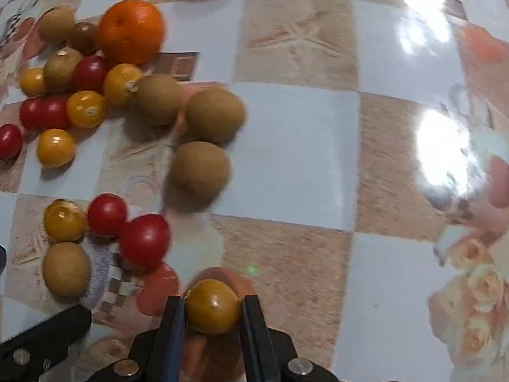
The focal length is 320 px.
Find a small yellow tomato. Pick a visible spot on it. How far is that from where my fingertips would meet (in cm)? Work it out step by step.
Where the fingertips would meet: at (213, 314), depth ≈ 12.9 cm
Small yellow tomato: at (213, 306), depth ≈ 11.3 cm
Forward = object depth - fingertip depth = 11.3 - 12.9 = -1.6 cm
Right of the fingertips ≈ 0.0 cm
Down from the fingertips ≈ -0.8 cm
Straight-line distance = √(forward² + right² + down²) = √((-1.6)² + 0.0² + (-0.8)²) = 1.8 cm
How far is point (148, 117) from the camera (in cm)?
13.8
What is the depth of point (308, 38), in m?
0.140
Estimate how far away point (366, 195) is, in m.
0.125
